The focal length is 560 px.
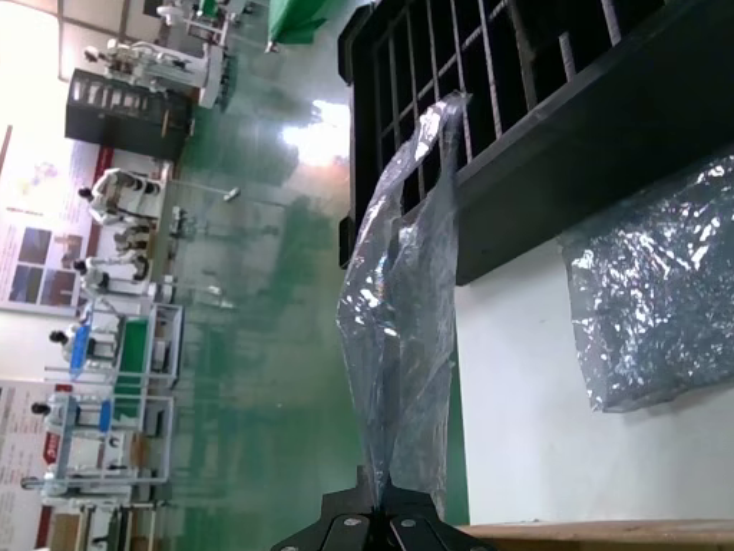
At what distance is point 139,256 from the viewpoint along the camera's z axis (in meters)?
4.783

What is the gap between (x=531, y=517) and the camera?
0.527 metres

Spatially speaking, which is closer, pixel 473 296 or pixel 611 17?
pixel 611 17

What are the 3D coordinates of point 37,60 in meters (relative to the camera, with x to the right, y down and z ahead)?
(-4.496, -2.930, 7.509)

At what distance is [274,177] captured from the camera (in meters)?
4.459

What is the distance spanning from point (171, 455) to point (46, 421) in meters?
1.415

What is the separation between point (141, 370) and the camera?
623.1cm

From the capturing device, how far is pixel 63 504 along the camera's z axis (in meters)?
6.040

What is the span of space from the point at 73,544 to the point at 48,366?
2200 mm

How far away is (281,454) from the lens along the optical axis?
3.421 metres

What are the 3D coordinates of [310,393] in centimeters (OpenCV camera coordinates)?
(-32.2, 67.0, 318.2)

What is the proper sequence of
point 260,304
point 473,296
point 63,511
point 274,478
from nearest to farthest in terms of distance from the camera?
point 473,296 → point 274,478 → point 260,304 → point 63,511

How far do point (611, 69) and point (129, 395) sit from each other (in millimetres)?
6649

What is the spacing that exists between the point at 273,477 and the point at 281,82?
10.330 feet

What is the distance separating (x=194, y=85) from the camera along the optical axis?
633.0 cm

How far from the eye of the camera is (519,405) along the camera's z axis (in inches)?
22.46

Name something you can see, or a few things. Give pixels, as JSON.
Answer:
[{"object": "packaging", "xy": [399, 310]}]

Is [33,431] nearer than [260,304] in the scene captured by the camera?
No
